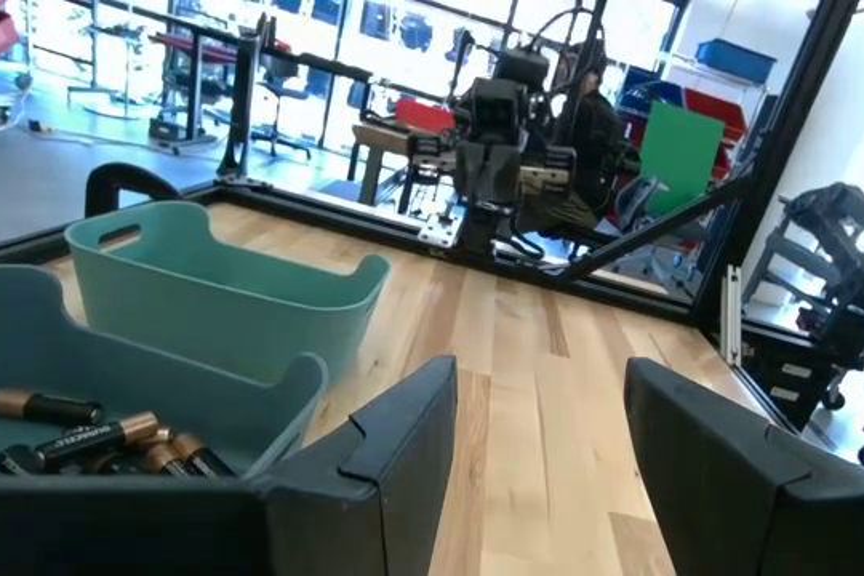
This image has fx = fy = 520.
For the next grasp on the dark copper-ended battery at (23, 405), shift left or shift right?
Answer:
Left
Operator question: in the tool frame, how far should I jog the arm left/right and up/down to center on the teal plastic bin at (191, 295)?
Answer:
Left by 8.1 in / down by 2.2 in
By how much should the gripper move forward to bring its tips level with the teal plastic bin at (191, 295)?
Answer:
8.1 in
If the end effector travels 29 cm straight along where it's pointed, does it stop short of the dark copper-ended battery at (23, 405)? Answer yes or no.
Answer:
No
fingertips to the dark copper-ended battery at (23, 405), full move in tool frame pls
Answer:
Left by 10.2 in / down by 3.6 in / forward by 5.3 in
